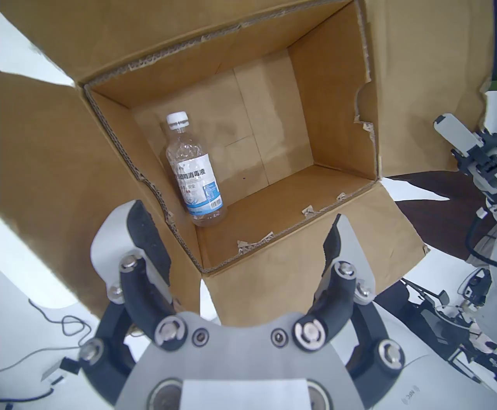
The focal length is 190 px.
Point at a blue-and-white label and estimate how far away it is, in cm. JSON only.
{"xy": [195, 190], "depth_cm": 29.0}
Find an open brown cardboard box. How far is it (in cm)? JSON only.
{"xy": [333, 127], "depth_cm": 31.1}
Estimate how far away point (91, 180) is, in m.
0.12
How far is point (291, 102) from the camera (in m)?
0.35
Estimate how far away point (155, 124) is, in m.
0.30
